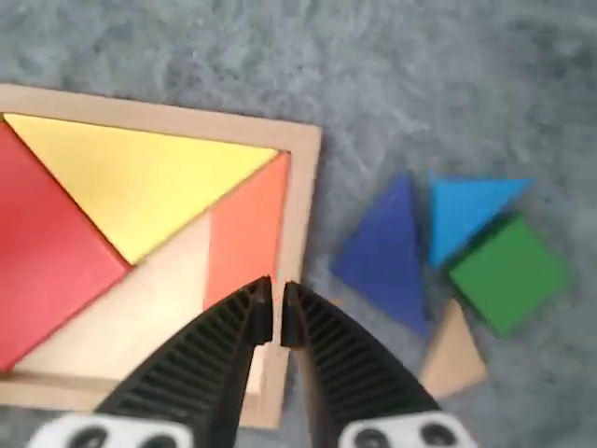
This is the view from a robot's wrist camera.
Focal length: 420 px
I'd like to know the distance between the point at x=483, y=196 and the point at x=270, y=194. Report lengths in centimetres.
7.8

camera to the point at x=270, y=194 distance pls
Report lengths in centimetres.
15.6

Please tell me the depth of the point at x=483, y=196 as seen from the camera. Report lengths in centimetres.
15.6

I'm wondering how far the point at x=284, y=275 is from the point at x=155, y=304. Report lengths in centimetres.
5.3

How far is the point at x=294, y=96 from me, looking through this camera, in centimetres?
16.0

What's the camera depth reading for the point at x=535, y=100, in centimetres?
16.0

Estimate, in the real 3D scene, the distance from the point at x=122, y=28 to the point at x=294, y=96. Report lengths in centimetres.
6.7

